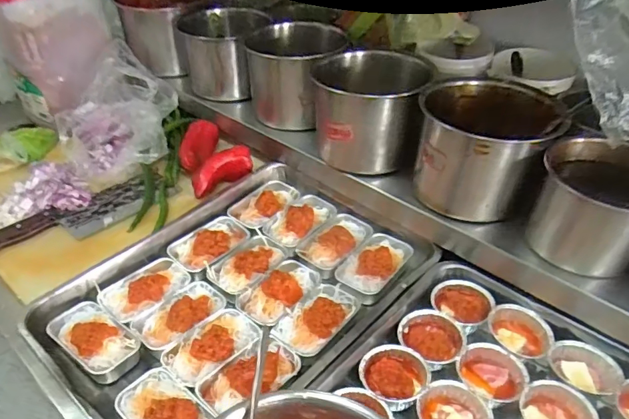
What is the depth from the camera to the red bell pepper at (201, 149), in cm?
87.5
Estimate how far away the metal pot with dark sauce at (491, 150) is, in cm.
64.9
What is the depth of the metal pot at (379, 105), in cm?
74.0
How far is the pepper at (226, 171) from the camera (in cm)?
81.6
